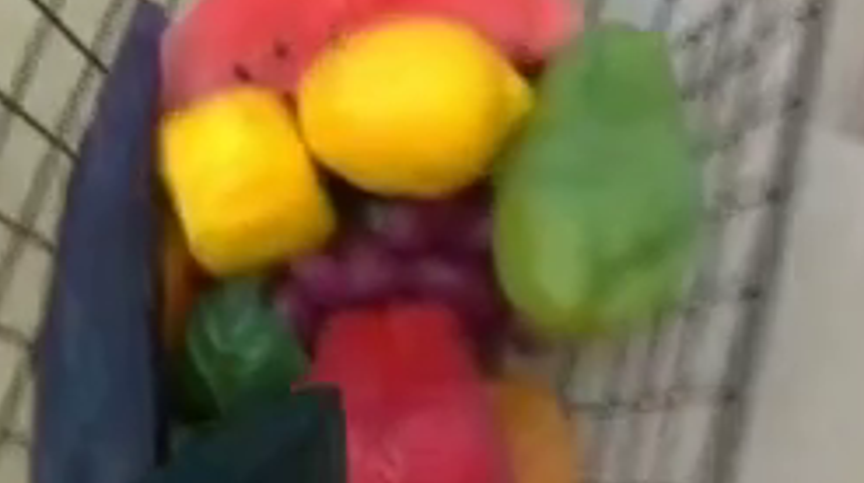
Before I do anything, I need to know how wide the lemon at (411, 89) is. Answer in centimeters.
My estimate is 5.9 centimeters.
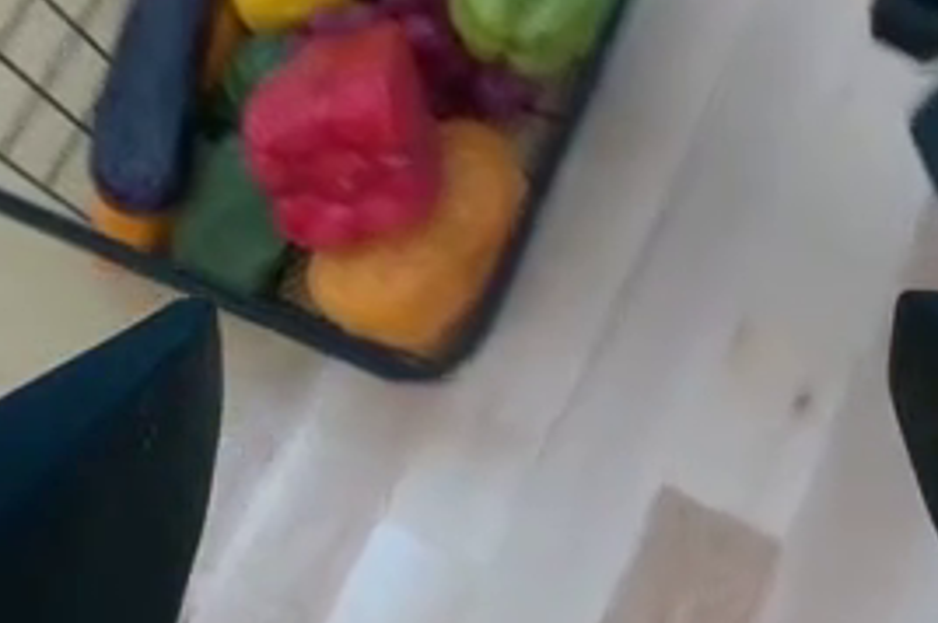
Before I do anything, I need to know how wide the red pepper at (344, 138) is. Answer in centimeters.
My estimate is 6.0 centimeters.
